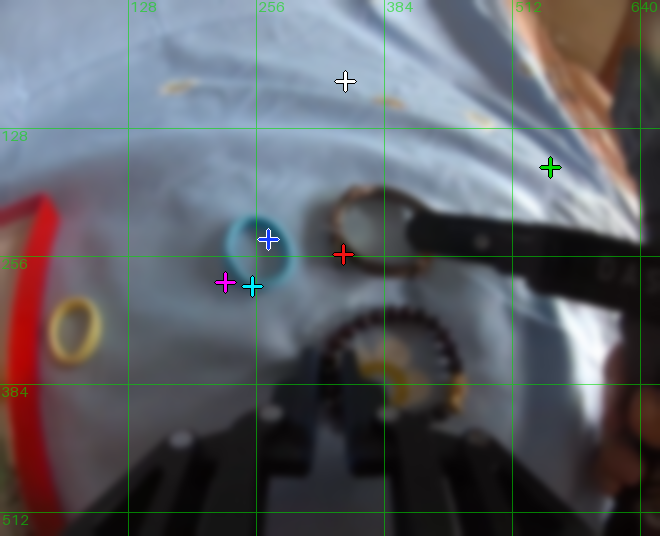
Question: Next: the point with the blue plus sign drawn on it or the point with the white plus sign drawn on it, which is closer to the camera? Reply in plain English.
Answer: Should be the point with the blue plus sign drawn on it.

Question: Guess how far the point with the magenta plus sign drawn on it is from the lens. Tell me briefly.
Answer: Depth: 13.2cm.

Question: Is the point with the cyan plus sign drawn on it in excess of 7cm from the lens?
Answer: yes

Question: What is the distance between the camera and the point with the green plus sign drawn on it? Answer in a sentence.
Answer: The point with the green plus sign drawn on it sits about 25.8cm away.

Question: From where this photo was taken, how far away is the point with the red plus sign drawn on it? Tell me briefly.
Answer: About 15.0cm.

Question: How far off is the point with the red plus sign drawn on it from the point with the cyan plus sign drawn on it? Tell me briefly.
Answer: Roughly 4.9cm.

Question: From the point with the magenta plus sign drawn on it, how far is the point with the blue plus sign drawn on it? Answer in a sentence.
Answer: It's about 3.1cm.

